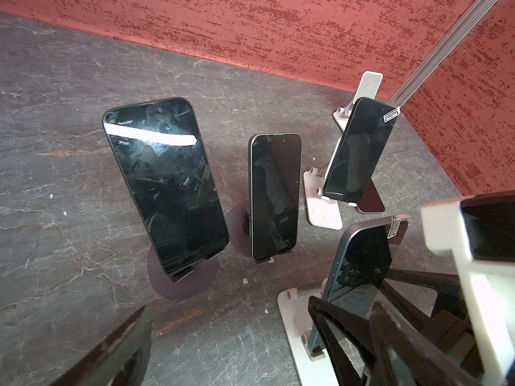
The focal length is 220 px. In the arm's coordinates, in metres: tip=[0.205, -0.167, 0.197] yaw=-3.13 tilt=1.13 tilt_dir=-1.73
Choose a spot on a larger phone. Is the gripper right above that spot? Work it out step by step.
Larger phone: at (371, 124)
Spot straight below the gripper: (206, 341)
Gap right in the picture ≈ 0.182 m
Gap up in the picture ≈ 0.244 m
Picture right, in the arm's axes = (cos(yaw), sin(yaw)) = (cos(-3.13), sin(-3.13)) = (-1.000, -0.012)
Picture up, in the arm's axes = (-sin(yaw), cos(yaw)) = (0.012, -1.000)
Move = gap right · picture right + gap up · picture up = 0.182 · (-1.000, -0.012) + 0.244 · (0.012, -1.000) = (-0.179, -0.246) m
Goal = tip + move = (0.205, -0.167) + (-0.179, -0.246) = (0.026, -0.413) m
Distance to move = √((-0.179)² + (-0.246)²) = 0.304 m
Lined up (within 0.02 m)? 0.304 ≥ 0.02, so no
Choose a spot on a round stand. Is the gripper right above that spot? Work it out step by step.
Round stand: at (178, 290)
Spot straight below the gripper: (206, 341)
Gap right in the picture ≈ -0.039 m
Gap up in the picture ≈ 0.047 m
Picture right, in the arm's axes = (cos(yaw), sin(yaw)) = (cos(-3.13), sin(-3.13)) = (-1.000, -0.012)
Picture up, in the arm's axes = (-sin(yaw), cos(yaw)) = (0.012, -1.000)
Move = gap right · picture right + gap up · picture up = -0.039 · (-1.000, -0.012) + 0.047 · (0.012, -1.000) = (0.040, -0.047) m
Goal = tip + move = (0.205, -0.167) + (0.040, -0.047) = (0.245, -0.214) m
Distance to move = √(0.040² + (-0.047)²) = 0.062 m
Lined up (within 0.02 m)? 0.062 ≥ 0.02, so no
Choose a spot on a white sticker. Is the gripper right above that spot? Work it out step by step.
White sticker: at (394, 113)
Spot straight below the gripper: (206, 341)
Gap right in the picture ≈ 0.211 m
Gap up in the picture ≈ 0.256 m
Picture right, in the arm's axes = (cos(yaw), sin(yaw)) = (cos(-3.13), sin(-3.13)) = (-1.000, -0.012)
Picture up, in the arm's axes = (-sin(yaw), cos(yaw)) = (0.012, -1.000)
Move = gap right · picture right + gap up · picture up = 0.211 · (-1.000, -0.012) + 0.256 · (0.012, -1.000) = (-0.208, -0.259) m
Goal = tip + move = (0.205, -0.167) + (-0.208, -0.259) = (-0.003, -0.426) m
Distance to move = √((-0.208)² + (-0.259)²) = 0.332 m
Lined up (within 0.02 m)? 0.332 ≥ 0.02, so no
